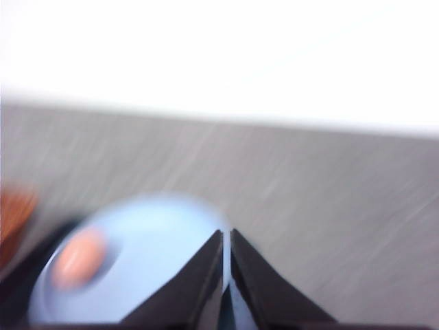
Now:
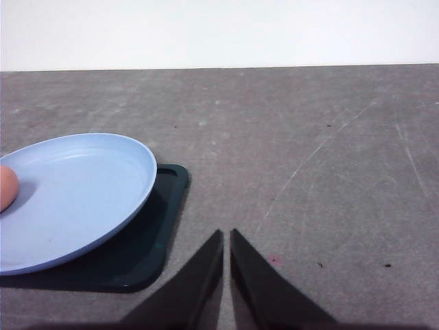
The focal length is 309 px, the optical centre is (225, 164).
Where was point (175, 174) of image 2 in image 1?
hidden
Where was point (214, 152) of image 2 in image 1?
[280, 231]
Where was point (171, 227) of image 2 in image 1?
hidden
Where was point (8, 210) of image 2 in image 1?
[96, 277]
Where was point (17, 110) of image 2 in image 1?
[99, 155]
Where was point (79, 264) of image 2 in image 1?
out of view
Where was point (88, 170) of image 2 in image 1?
[165, 241]
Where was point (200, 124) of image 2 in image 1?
[265, 193]
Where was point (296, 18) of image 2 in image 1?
[368, 85]
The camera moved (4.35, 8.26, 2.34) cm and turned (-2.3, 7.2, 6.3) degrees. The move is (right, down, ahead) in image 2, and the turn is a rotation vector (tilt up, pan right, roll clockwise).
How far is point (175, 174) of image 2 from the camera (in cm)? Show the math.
Same point in image 1: hidden, so can't triangulate
Depth by eye ≈ 35.1 cm
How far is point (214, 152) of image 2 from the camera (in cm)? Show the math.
Same point in image 1: (280, 231)
Lens distortion: small
With the camera's turn undone = (280, 231) rotated by (2.3, -7.2, -6.3) degrees = (247, 213)
Disparity in y = 213 - 152 = 61 px
Pixels from centre = 213 - 164 = 49 px
Depth = (focal length · move down - pixels from centre · move ahead) / disparity = (309 · 8.26 - 49 · 2.34) / 61 = (2552.34 - 114.66) / 61 = 2437.68 / 61 = 40.0 cm
